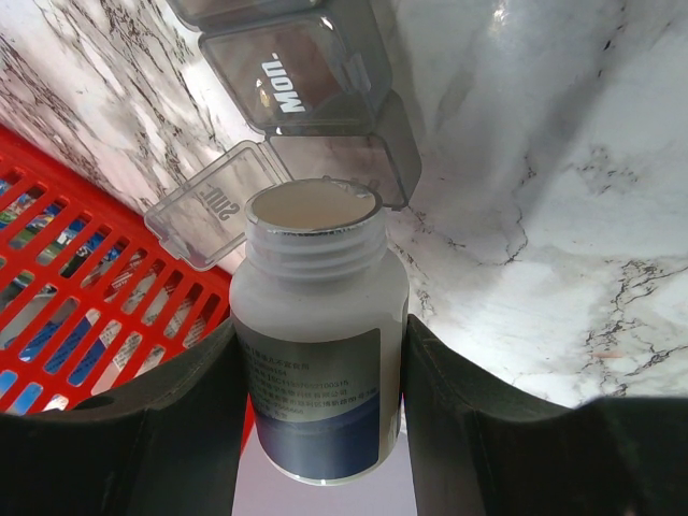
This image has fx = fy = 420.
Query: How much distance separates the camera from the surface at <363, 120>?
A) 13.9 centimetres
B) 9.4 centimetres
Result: B
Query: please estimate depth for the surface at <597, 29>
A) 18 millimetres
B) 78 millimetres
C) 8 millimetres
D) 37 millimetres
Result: B
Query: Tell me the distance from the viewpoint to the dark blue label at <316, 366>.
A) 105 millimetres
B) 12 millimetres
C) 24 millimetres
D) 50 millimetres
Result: A
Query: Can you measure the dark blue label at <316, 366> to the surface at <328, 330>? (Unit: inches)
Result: 0.4 inches
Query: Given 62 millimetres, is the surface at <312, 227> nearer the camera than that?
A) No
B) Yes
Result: A
